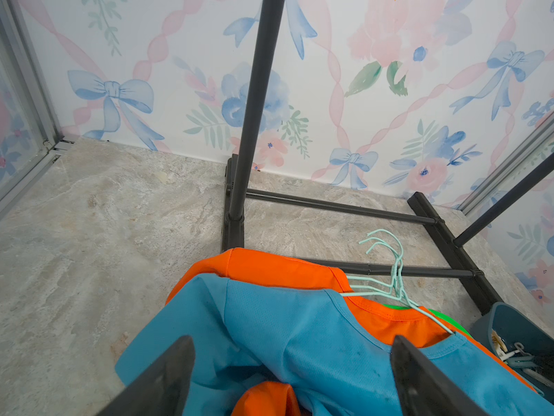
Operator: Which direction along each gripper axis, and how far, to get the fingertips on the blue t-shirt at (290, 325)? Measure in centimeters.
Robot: Move 0.3 centimetres to the left, 9.7 centimetres down and 8.6 centimetres forward.
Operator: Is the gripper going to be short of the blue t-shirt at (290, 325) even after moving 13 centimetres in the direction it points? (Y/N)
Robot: N
